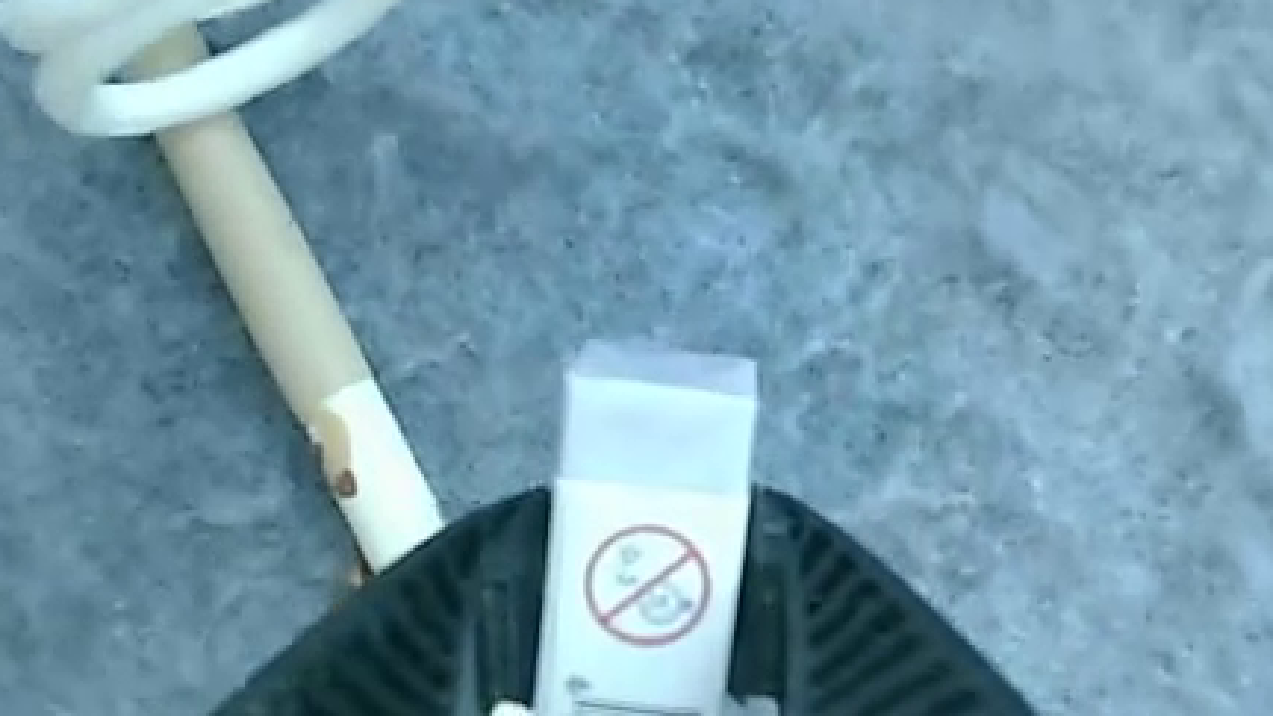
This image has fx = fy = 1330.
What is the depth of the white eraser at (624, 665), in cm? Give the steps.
Actual span ≈ 1.5 cm
Edges: (538, 655), (725, 678)
Span in pixels = √((725 - 538)² + (678 - 655)²) = 188 px
Depth = focal length × actual span / span in pixels = 1330 × 1.5 / 188 = 10.6 cm
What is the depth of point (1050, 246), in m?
0.17
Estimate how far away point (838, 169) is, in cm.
17.0
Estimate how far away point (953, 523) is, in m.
0.17
